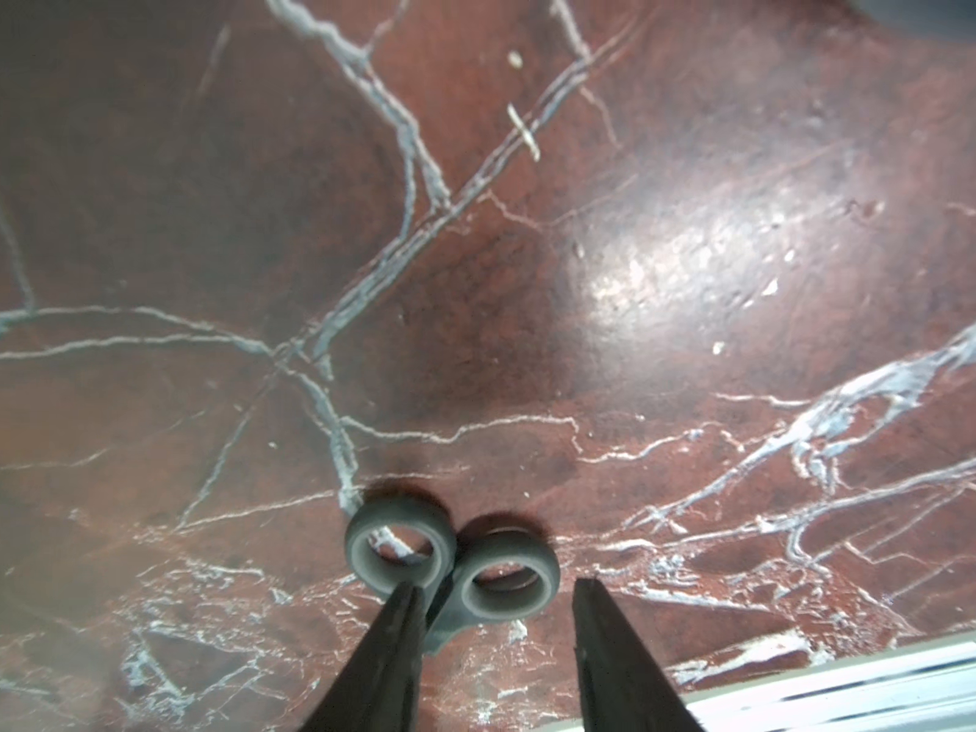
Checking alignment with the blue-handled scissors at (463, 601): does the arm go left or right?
left
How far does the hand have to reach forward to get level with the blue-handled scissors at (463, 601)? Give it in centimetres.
2.3
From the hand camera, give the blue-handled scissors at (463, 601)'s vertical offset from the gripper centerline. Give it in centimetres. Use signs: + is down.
3.5
